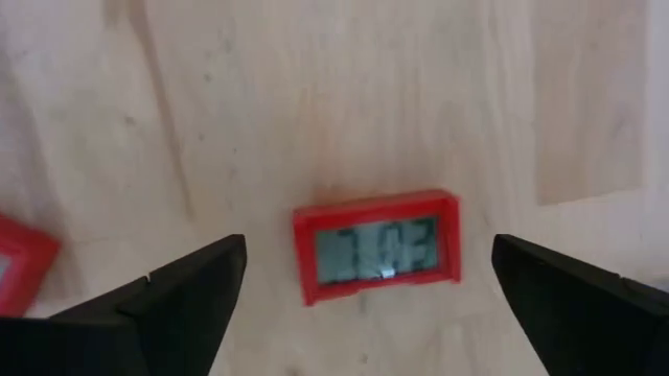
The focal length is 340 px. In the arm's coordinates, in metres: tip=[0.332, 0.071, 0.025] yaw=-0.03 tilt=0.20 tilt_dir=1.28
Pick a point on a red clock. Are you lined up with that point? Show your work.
Red clock: pixel (377, 257)
Spot straight below the gripper: (367, 245)
Error right in the image ≈ 0.004 m
Error up in the image ≈ -0.004 m
Image right, in the arm's axes = (cos(yaw), sin(yaw)) = (cos(-0.03), sin(-0.03)) = (1.000, -0.030)
Image up, in the arm's axes = (-sin(yaw), cos(yaw)) = (0.030, 1.000)
Move = error right × image right + error up × image up = 0.004 × (1.000, -0.030) + (-0.004) × (0.030, 1.000) = (0.004, -0.004) m
New position = tip + move = (0.332, 0.071) + (0.004, -0.004) = (0.336, 0.067) m
Distance to move = √(0.004² + (-0.004)²) = 0.006 m
Lined up (within 0.02 m)? 0.006 < 0.02, so yes
